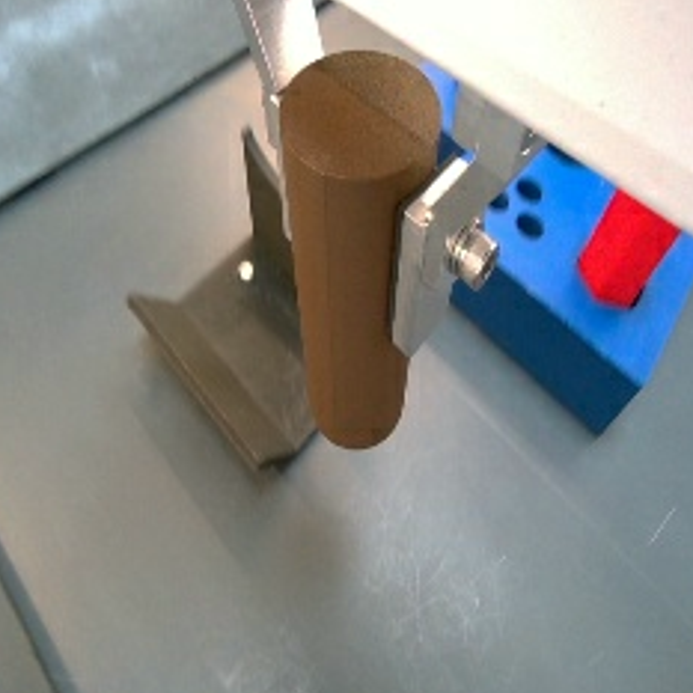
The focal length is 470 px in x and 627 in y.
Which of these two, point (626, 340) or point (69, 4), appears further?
point (69, 4)

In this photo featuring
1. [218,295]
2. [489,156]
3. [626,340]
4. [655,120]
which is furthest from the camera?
[218,295]

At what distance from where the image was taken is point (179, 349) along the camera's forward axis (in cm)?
27.2

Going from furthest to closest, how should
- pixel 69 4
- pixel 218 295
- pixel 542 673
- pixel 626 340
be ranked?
pixel 69 4, pixel 218 295, pixel 626 340, pixel 542 673

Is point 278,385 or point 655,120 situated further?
point 278,385

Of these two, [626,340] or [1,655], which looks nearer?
[1,655]

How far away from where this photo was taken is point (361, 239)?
0.112 meters

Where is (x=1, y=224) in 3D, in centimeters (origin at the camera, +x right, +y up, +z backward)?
(-26.3, 7.0, -34.8)

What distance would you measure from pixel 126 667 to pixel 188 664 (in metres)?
0.031

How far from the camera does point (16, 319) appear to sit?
12.33 inches

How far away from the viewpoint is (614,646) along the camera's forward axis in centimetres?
24.9

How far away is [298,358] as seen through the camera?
0.306 m

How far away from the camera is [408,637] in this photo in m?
0.245

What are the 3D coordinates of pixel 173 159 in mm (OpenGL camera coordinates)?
(-145, 118, -388)

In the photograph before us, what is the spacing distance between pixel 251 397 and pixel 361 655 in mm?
129

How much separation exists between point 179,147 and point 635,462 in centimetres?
38.7

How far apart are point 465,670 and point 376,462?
9.7cm

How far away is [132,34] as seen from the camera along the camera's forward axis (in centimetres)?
39.6

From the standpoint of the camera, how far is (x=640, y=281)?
10.77 inches

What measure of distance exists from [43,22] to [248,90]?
164 mm

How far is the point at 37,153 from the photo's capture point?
1.186 feet

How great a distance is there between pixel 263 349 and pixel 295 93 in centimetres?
20.4

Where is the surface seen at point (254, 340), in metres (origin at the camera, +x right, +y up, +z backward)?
(-0.062, 0.003, -0.309)
